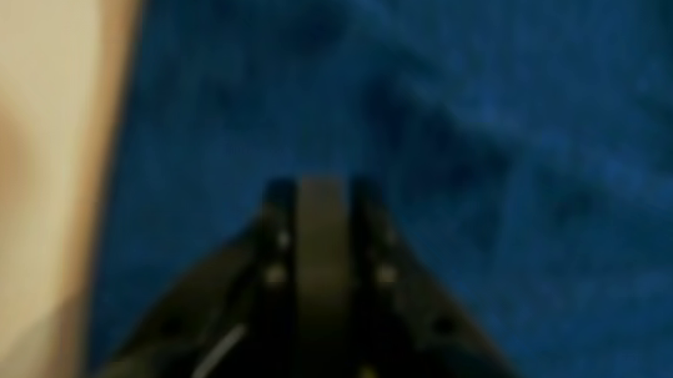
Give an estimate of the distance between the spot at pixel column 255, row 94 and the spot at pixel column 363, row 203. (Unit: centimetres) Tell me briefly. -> 6.3 centimetres or so.
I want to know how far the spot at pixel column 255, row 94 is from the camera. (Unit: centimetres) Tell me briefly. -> It's 16.3 centimetres away.
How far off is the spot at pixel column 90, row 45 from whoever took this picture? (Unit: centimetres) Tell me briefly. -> Close to 15.4 centimetres.
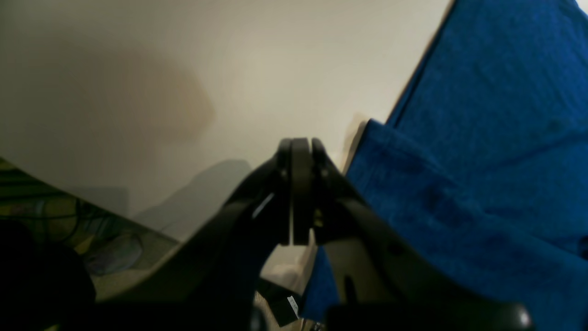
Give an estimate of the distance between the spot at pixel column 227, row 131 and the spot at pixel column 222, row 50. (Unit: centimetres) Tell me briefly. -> 5.3 centimetres or so.
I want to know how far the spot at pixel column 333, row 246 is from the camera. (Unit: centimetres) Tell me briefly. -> It's 8.9 centimetres away.
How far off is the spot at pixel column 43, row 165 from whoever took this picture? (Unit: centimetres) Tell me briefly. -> Close to 15.0 centimetres.
